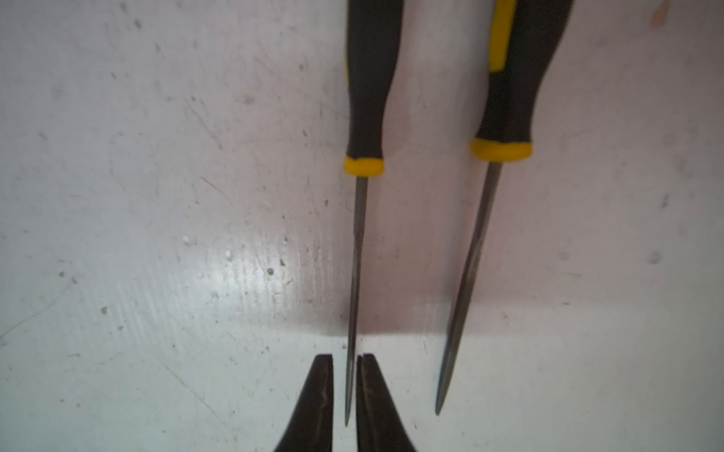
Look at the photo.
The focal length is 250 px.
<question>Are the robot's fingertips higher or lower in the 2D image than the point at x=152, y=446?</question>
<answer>higher</answer>
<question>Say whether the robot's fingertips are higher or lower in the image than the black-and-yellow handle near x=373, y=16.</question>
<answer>lower</answer>
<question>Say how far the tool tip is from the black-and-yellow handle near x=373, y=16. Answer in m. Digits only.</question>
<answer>0.104</answer>
